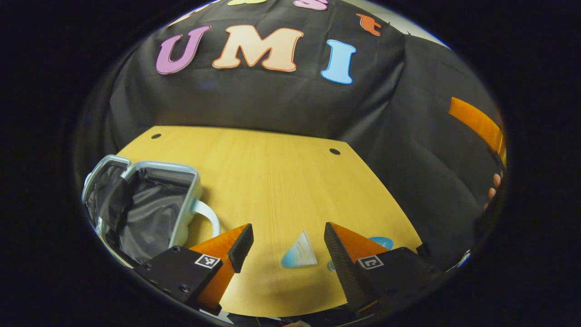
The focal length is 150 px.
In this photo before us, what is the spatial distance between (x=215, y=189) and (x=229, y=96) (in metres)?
0.458

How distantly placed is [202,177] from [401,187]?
3.458 ft

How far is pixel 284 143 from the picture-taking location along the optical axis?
606 millimetres

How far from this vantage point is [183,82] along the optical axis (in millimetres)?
404

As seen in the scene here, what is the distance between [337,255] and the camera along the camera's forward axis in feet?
0.287

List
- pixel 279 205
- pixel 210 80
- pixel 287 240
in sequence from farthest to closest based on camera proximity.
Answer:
pixel 210 80 > pixel 279 205 > pixel 287 240

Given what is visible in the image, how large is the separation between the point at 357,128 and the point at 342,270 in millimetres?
815

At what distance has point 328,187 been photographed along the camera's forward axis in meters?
0.420

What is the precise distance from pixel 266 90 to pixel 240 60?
7.92 inches

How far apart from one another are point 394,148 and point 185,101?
1.111 metres

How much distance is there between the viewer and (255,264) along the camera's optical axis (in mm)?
196

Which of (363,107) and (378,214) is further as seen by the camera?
(363,107)

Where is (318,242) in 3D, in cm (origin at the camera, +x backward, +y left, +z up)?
(-26.3, -6.0, -17.9)

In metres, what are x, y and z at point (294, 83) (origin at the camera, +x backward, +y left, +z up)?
(-0.530, -0.021, 0.409)

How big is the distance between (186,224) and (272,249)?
0.167 m

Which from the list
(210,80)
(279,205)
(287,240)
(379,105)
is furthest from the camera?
(379,105)

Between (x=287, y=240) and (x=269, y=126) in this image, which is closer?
(x=287, y=240)

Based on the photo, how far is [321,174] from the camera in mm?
468

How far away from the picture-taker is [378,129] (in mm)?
730

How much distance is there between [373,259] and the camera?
0.199 feet

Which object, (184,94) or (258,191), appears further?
(184,94)

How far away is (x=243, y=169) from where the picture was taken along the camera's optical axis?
1.349 feet

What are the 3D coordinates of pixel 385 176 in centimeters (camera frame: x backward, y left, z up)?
(-72.6, -56.2, -6.3)
